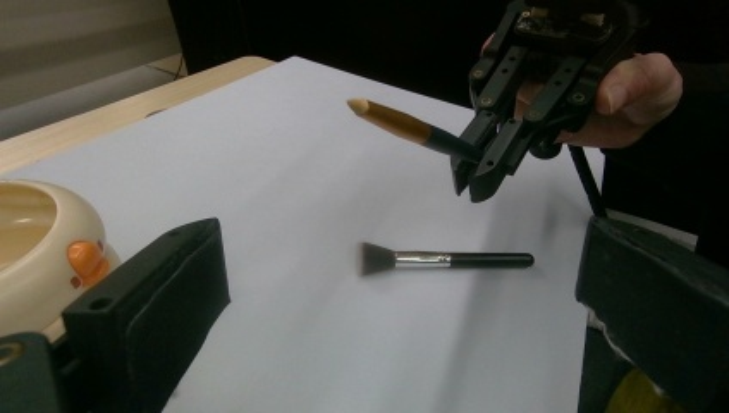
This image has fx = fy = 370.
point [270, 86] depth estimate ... 53.8cm
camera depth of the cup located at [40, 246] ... 16.1cm
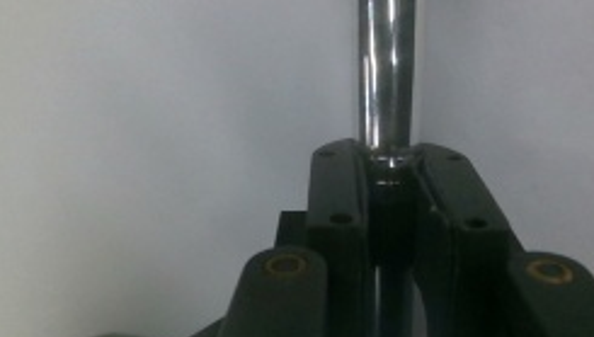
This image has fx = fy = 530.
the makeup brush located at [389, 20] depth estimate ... 8.3cm
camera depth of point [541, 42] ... 11.0cm
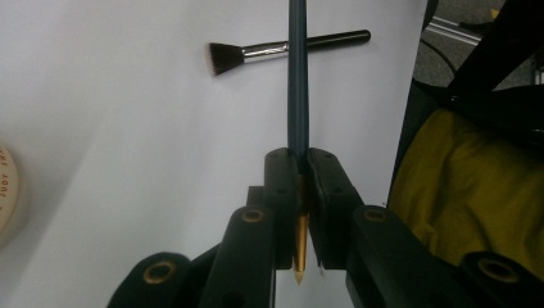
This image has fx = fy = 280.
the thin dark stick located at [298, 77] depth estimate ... 10.0cm
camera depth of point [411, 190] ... 28.9cm
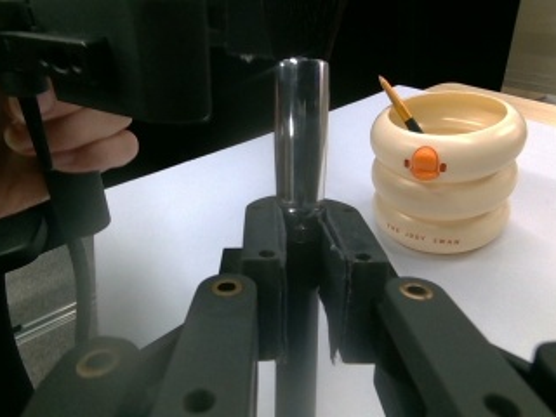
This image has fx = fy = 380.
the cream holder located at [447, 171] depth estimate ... 24.5cm
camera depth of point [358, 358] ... 7.7cm
